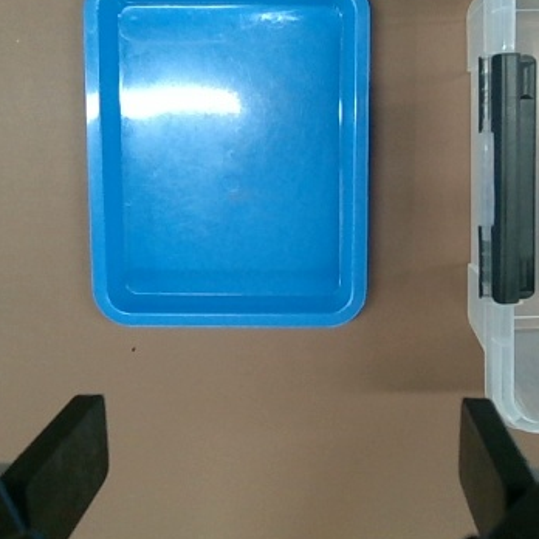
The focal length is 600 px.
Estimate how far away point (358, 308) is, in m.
0.583
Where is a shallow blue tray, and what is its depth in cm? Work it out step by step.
Pixel: (226, 149)
Endpoints: (87, 150), (369, 150)
Apparent size = 369 − 87 = 282 px
True size ≈ 26.7 cm
Depth = focal length × true size / apparent size = 600 × 26.7 / 282 = 56.8 cm
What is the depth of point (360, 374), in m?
0.618
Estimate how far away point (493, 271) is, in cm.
43.1
